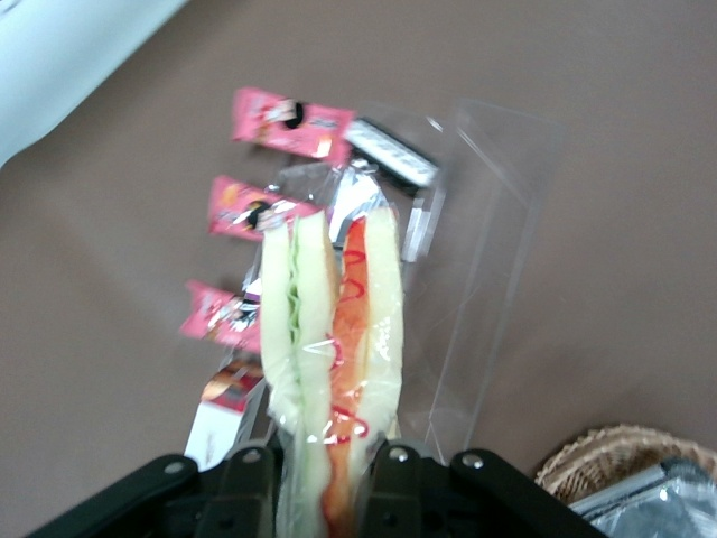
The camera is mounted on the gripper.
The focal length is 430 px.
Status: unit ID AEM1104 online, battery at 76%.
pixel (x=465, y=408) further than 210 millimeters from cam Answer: Yes.
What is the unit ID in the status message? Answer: The unit ID is AEM1104.
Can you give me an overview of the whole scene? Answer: A plastic-wrapped bread item with a red-orange filling and a green layer is between the black gripper parts at the bottom of the view. Behind it are several pink packets and a clear plastic holder on a plain brownish-grey surface. Part of a wicker basket shows at the lower right, and a pale smooth object is in the upper left corner.
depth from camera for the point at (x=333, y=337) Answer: 141 millimeters or so.
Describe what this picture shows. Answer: A black gripper is at a plastic-wrapped bread item with a red-orange filling, with pink packets and a clear plastic holder behind it.
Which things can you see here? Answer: A wrapped hot dog or sandwich, some pink packets, a clear plastic holder, a wicker basket with a plastic-wrapped item, and black gripper parts.
